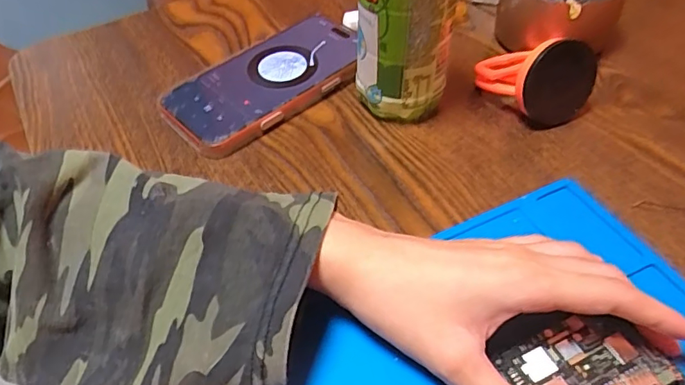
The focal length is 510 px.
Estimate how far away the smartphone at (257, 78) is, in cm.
39.6
